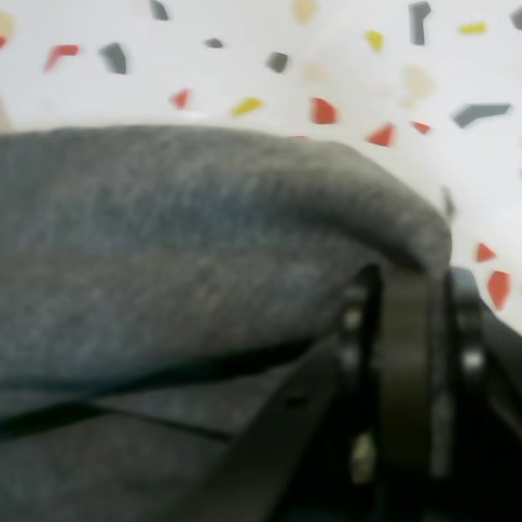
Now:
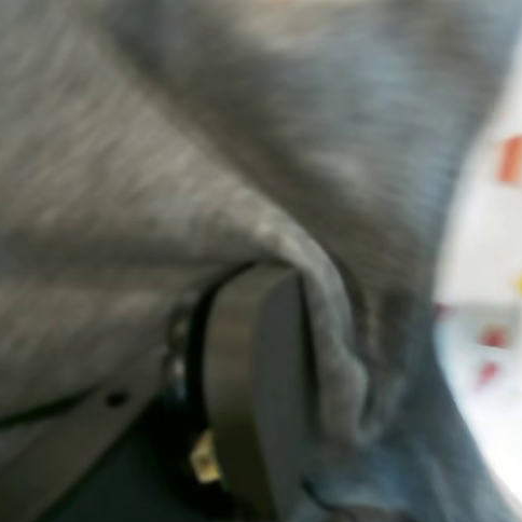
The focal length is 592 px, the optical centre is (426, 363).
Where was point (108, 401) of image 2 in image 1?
on the gripper
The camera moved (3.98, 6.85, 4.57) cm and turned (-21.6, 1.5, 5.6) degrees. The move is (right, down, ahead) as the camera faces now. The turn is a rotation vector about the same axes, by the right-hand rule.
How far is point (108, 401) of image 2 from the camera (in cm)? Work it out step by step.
Match in image 1: it moves with the camera, so can't triangulate
Depth by eye ~ 8.2 cm
